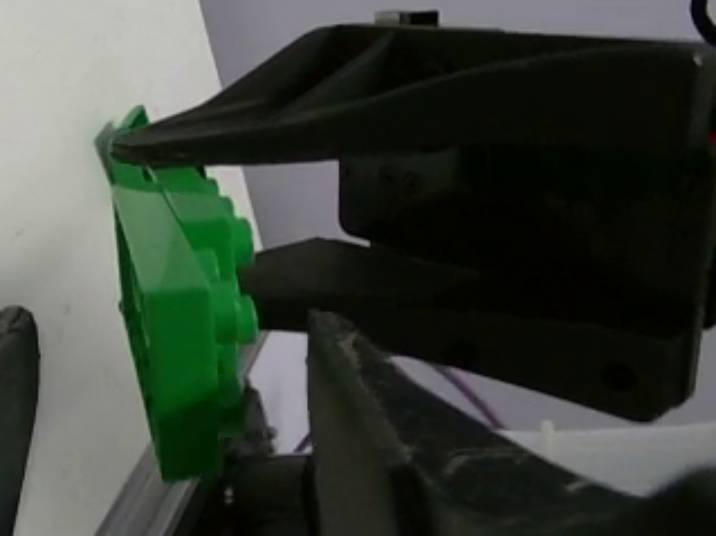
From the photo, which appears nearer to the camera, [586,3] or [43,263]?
[43,263]

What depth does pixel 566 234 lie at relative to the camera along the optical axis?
0.215 meters

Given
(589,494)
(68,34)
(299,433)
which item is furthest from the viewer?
(299,433)

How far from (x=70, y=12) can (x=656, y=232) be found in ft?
1.232

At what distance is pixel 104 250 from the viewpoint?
0.479m

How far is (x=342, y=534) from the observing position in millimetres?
106

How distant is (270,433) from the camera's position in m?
0.693

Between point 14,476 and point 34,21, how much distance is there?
1.208ft

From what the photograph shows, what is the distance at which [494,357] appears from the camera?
0.690ft

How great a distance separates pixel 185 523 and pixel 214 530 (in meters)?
0.042

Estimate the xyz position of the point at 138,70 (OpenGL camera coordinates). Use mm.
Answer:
(-143, 129, -556)

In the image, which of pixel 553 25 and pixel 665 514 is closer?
pixel 665 514

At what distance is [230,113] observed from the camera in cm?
20.8

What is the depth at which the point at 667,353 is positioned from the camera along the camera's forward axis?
198mm

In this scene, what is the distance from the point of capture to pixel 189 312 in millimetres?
128

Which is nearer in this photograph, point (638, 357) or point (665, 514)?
point (665, 514)

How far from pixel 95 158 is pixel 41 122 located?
0.186 feet

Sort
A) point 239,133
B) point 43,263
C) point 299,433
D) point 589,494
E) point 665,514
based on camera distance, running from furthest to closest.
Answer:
point 299,433 > point 43,263 > point 239,133 > point 589,494 > point 665,514

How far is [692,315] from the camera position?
202 millimetres

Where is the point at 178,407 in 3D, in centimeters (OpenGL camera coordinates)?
(-2.7, -2.1, -13.1)

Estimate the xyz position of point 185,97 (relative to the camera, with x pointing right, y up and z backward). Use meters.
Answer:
(-0.127, 0.126, -0.636)

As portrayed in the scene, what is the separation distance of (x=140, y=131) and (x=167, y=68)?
430mm

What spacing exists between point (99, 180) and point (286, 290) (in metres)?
0.310
